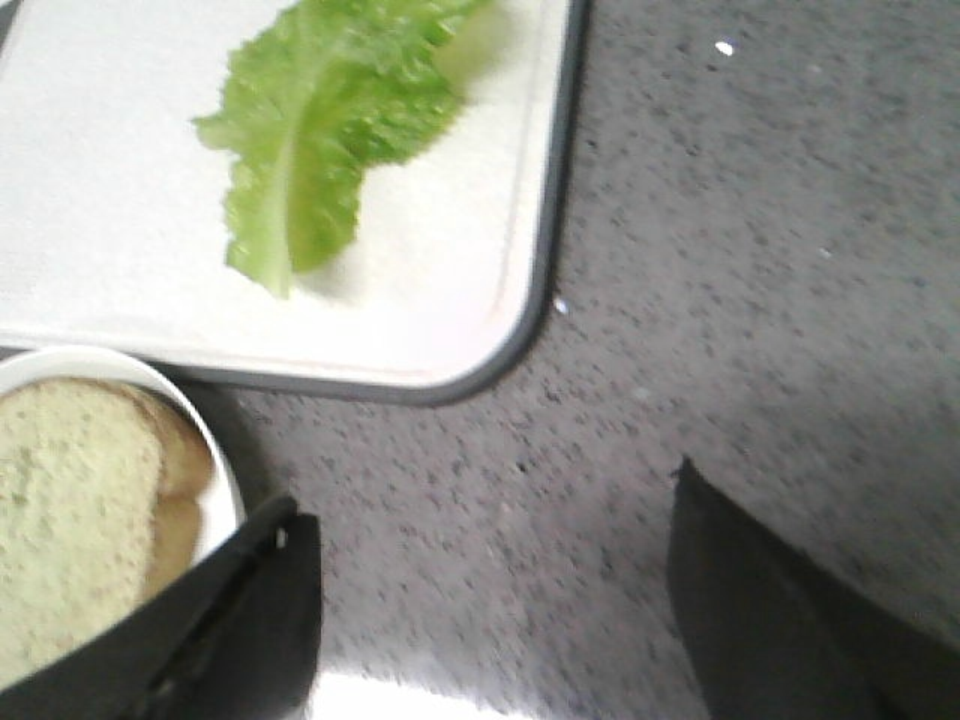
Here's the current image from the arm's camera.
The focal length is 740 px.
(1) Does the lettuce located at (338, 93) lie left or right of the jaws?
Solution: Left, that's it.
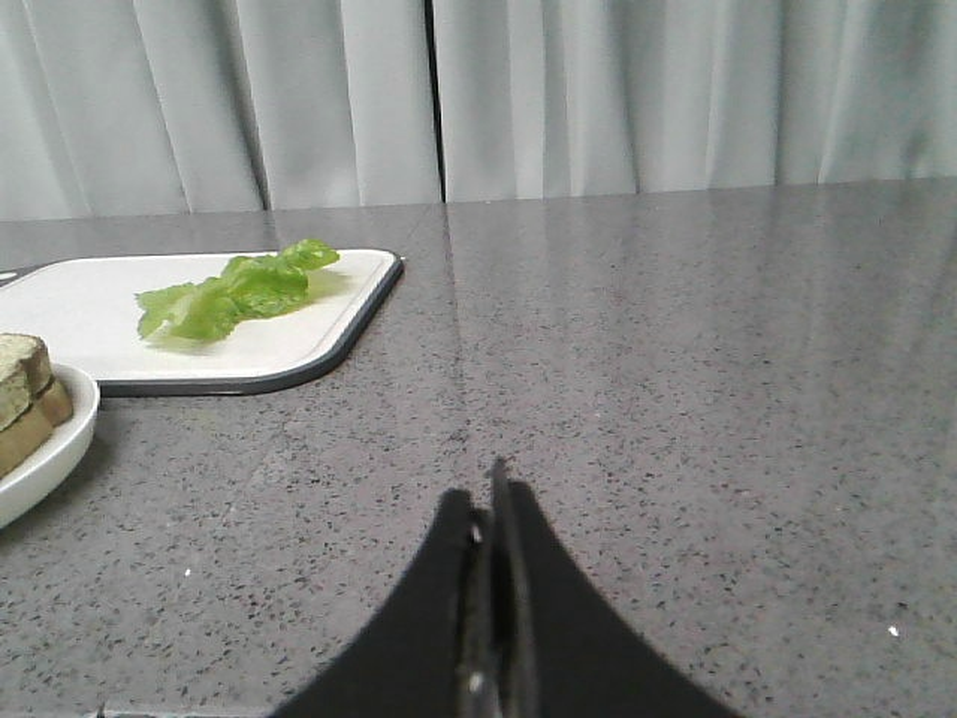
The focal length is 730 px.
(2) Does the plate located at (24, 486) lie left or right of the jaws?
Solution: Left, that's it.
